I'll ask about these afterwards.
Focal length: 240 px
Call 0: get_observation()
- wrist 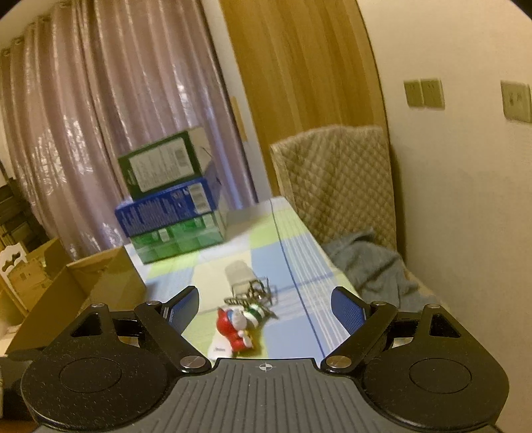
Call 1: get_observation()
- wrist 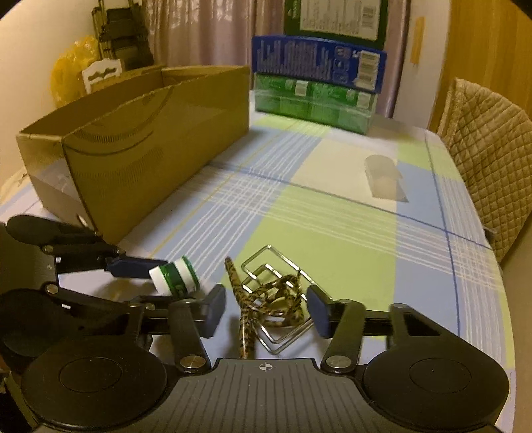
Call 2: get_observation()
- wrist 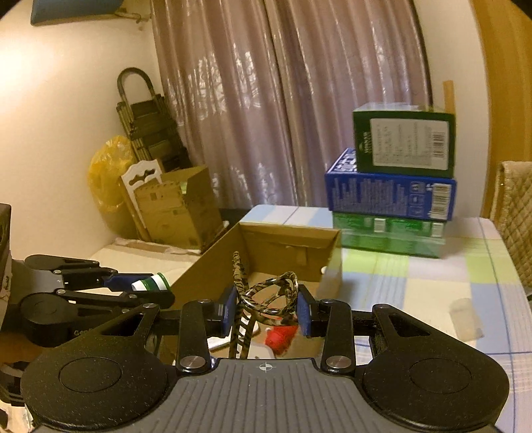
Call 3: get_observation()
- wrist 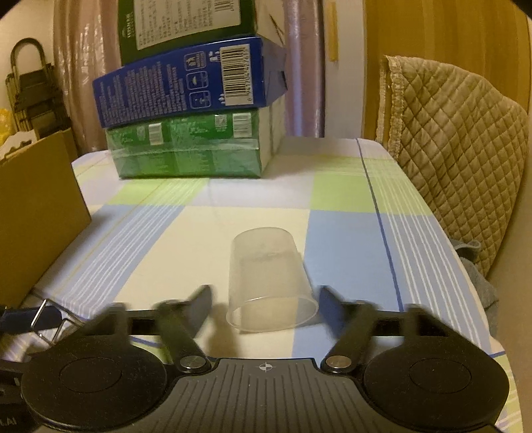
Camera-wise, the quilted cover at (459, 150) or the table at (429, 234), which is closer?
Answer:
Pretty sure it's the table.
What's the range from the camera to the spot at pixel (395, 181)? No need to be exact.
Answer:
31 cm or so.
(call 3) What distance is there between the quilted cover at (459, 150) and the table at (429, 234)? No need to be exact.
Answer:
About 32 cm.
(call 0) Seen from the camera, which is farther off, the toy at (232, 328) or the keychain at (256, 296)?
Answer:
Farther: the keychain
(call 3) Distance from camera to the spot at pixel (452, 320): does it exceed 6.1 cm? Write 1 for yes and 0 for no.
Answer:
1
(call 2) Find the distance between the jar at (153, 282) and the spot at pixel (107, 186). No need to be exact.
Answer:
~148 cm
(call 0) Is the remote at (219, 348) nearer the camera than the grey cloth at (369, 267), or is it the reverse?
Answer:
The remote is nearer.
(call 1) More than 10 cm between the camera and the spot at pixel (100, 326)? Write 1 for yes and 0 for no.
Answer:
0
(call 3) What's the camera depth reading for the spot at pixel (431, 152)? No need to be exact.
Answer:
The camera is 38 cm from the spot at pixel (431, 152).
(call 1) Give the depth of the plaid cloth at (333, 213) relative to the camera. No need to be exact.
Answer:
Depth: 28 cm.
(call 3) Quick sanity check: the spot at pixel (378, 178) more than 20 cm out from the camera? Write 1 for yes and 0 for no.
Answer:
1
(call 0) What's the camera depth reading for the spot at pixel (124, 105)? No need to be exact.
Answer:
129 cm from the camera.
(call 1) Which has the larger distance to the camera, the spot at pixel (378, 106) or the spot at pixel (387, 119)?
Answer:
It's the spot at pixel (378, 106).
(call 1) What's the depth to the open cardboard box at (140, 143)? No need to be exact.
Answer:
Depth: 22 cm.
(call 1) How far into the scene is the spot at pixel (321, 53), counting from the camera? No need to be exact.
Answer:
Somewhere near 39 cm.
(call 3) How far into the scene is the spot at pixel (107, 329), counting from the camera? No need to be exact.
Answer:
Roughly 7 cm.
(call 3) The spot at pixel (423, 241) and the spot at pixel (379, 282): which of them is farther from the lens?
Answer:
The spot at pixel (423, 241) is farther.
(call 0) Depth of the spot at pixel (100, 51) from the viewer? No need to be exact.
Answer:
Around 109 cm.
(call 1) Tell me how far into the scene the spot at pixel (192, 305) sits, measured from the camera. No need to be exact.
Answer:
10 cm or so.
